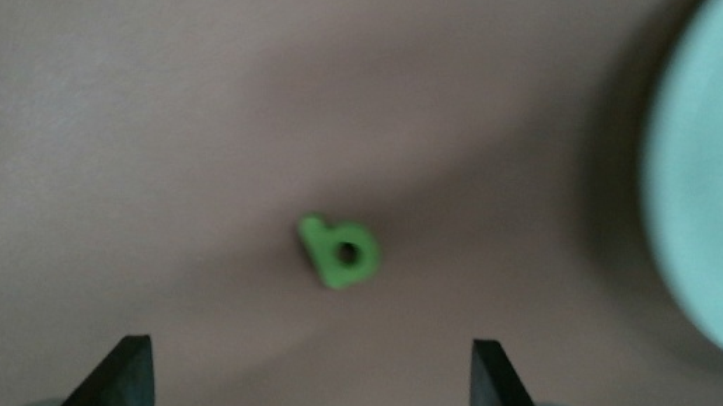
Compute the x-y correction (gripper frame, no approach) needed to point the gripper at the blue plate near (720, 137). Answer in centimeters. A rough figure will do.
Right by 16 cm, up by 6 cm.

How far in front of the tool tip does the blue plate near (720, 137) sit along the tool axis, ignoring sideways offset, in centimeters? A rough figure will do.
Roughly 6 cm.

